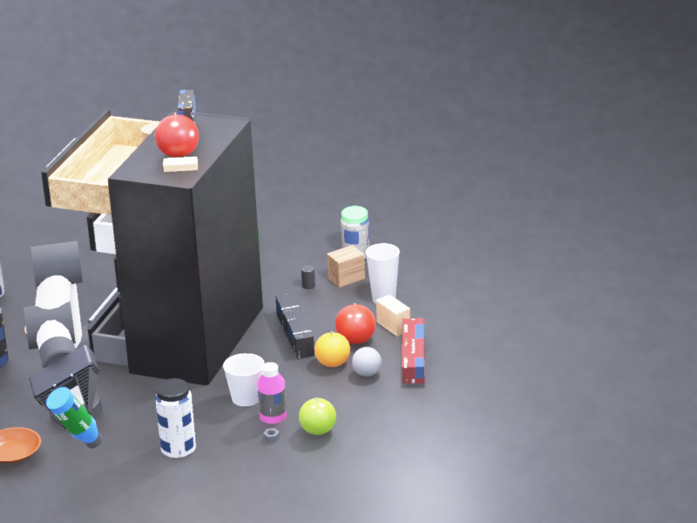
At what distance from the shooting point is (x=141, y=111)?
4.76 meters

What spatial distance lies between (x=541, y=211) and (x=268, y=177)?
661 millimetres

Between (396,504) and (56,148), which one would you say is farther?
(56,148)

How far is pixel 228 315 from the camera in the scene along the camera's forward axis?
3.70m

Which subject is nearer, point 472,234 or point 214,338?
point 214,338

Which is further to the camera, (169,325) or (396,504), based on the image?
(169,325)

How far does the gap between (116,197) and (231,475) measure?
1.856 ft

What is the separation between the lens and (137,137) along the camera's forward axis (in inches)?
148.24

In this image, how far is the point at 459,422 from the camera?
350.8 centimetres

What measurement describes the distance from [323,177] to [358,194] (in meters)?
0.12

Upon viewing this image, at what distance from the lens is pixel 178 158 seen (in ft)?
11.52

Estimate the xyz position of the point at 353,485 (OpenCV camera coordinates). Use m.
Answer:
(0.009, 0.402, 3.348)

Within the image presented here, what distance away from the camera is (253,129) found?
4.64m

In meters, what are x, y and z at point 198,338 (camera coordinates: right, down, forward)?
(-0.290, 0.149, 3.595)

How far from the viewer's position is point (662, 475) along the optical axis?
3341mm

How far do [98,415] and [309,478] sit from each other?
0.46m

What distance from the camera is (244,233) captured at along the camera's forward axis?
373.0 centimetres
